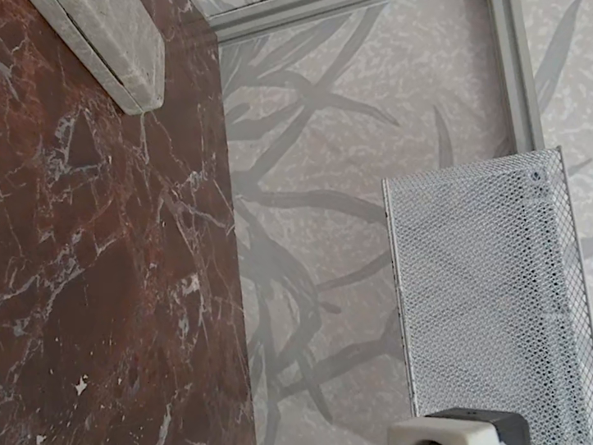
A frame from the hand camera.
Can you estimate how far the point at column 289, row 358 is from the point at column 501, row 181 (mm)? around 337 mm
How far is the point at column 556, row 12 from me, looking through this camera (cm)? around 76.8 cm
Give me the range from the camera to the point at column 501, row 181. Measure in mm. around 723 mm
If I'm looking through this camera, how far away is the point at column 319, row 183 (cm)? around 79.0 cm
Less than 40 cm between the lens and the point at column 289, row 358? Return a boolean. false
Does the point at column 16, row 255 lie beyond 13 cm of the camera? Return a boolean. true
